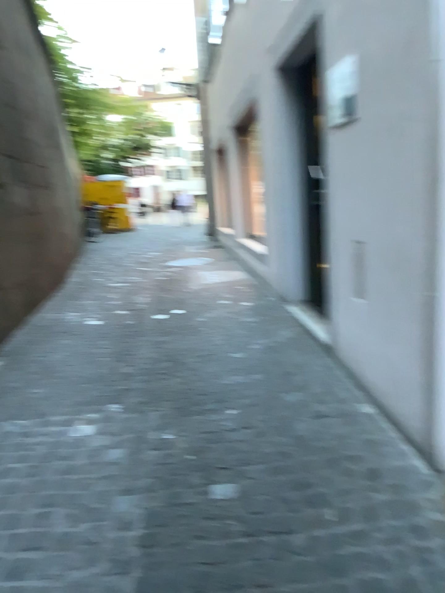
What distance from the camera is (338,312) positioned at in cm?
248

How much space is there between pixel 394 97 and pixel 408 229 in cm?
48

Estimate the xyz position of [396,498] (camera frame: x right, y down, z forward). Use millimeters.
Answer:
(660, 786, 1850)

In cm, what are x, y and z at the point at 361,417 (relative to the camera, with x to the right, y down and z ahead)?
(70, 64, 246)

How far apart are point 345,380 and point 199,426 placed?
931 millimetres

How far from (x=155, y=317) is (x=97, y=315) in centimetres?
61

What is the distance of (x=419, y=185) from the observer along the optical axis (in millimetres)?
1800

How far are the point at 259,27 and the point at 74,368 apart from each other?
2800mm

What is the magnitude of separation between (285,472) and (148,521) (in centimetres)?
59

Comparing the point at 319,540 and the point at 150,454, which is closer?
the point at 319,540

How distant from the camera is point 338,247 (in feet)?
7.85

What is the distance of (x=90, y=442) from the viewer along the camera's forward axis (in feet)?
8.05

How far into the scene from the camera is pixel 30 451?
238 centimetres

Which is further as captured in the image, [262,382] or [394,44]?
[262,382]

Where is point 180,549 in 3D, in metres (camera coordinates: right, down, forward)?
(-0.14, 0.90, 1.71)

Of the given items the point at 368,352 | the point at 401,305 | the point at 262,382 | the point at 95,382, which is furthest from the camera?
the point at 95,382

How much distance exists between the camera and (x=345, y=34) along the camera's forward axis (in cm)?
206

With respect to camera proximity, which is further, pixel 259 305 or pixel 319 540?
pixel 259 305

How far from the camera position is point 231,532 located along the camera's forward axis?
1.75 m

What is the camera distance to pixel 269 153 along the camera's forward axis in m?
4.40

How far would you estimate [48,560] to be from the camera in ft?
5.57

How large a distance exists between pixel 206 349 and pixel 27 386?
4.14ft

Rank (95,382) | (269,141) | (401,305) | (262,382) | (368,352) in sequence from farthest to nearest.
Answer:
(269,141)
(95,382)
(262,382)
(368,352)
(401,305)
